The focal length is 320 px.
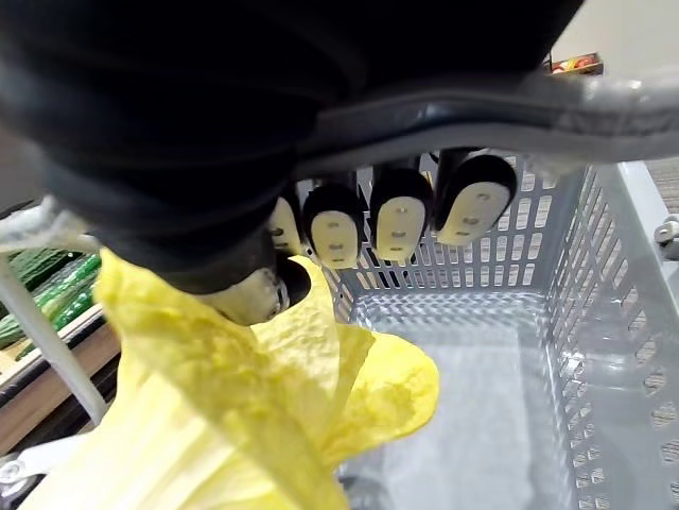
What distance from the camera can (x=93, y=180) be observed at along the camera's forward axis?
4.9cm

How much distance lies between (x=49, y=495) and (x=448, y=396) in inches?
11.89

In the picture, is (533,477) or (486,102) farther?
(533,477)

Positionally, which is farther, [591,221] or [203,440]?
[591,221]

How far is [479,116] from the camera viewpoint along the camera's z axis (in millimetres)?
64

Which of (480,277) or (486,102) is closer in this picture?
(486,102)

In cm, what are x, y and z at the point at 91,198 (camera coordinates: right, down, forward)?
(-3.8, -1.1, 5.1)

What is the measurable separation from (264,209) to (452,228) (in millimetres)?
60

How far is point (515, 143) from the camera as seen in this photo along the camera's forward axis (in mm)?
68

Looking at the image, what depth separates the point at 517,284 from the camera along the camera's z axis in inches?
13.58

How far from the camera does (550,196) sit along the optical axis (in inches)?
9.77

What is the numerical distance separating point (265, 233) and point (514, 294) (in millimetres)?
351

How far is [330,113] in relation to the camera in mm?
64

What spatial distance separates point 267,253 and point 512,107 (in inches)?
2.46

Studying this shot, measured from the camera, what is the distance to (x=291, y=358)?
0.135 meters

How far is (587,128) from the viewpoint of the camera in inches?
2.48

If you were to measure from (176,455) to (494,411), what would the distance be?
0.289 meters

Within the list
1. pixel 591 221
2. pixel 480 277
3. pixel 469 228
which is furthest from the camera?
pixel 480 277

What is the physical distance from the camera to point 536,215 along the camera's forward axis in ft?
0.881

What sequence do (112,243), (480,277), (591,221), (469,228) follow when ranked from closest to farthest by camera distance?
1. (112,243)
2. (469,228)
3. (591,221)
4. (480,277)

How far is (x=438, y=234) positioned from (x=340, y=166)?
0.045 metres

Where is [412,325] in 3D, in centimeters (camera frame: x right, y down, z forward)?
(9.4, 6.7, 36.9)

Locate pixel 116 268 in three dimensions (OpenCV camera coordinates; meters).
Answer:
(-0.073, 0.000, 0.108)
